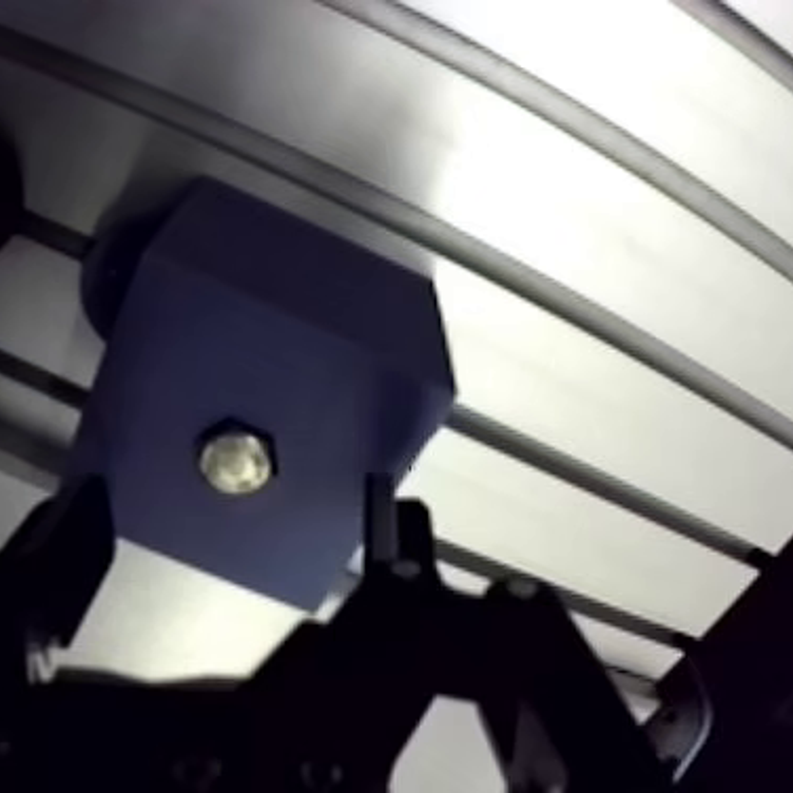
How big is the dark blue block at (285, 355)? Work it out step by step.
Physical size ≈ 9.6 cm
Opposite edges: (196, 564), (336, 237)
Apparent size = sqrt((336 - 196)^2 + (564 - 237)^2) = 356 px
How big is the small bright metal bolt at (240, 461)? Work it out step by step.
Physical size ≈ 1.7 cm
Opposite edges: (199, 461), (271, 461)
Apparent size = 271 - 199 = 72 px
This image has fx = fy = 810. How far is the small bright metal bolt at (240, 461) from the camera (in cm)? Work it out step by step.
Depth = focal length * physical size / apparent size = 810 * 1.7 / 72 = 19.1 cm
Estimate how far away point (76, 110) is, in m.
0.21
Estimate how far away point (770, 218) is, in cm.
22.7
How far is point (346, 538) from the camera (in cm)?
19.9
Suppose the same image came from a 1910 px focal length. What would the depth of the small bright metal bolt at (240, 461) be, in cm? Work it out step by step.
Depth = focal length * physical size / apparent size = 1910 * 1.7 / 72 = 45.1 cm
